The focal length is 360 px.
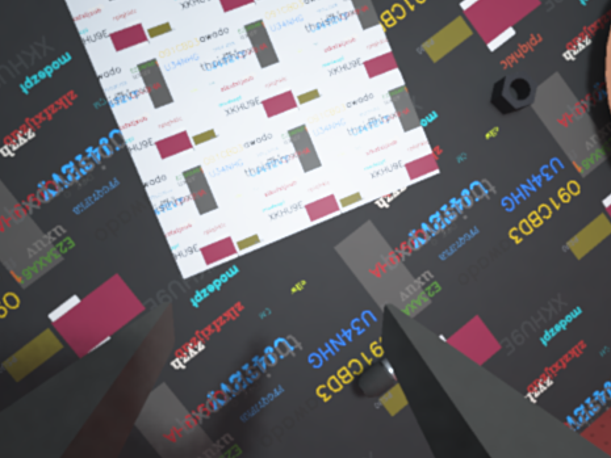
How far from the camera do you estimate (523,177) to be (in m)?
0.300

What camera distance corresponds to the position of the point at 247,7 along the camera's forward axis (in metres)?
0.271

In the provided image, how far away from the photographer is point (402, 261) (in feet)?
0.923

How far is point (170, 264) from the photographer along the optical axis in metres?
0.253

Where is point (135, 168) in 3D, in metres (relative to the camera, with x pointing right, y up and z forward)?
(-0.123, 0.044, 0.253)

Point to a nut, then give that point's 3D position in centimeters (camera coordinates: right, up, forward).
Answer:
(519, 87), at (16.4, 10.9, 29.7)

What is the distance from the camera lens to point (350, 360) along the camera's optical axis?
0.890ft

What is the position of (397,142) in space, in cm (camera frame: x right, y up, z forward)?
(6.9, 6.6, 28.5)

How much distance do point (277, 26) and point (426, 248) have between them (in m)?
0.201

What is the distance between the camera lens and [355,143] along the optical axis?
279 mm

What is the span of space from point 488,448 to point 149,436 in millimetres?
253

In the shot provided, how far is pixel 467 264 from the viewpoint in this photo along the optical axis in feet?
0.950

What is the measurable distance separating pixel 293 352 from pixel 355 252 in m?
0.088

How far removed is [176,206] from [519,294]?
272 mm

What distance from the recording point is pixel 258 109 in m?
0.269

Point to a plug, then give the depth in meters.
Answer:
(376, 378), 0.255 meters
